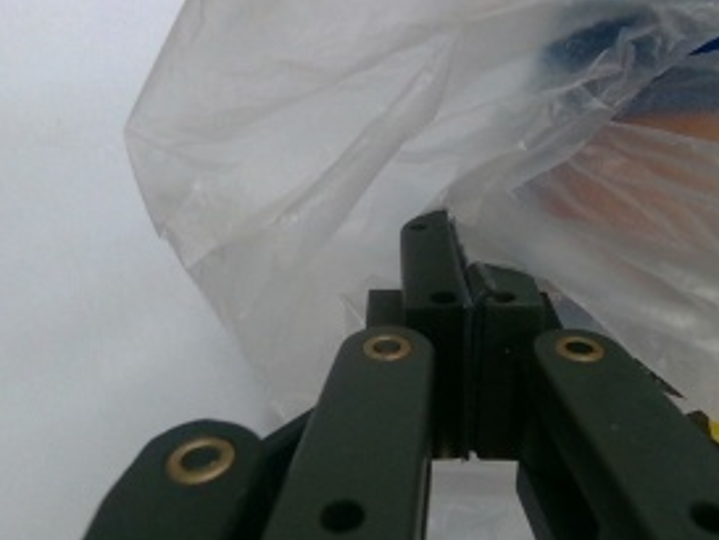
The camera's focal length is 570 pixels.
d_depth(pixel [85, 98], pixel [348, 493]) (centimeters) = 22
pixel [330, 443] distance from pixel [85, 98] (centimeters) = 26
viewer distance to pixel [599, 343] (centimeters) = 8
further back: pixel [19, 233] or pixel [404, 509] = pixel [19, 233]
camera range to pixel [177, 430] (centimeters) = 7
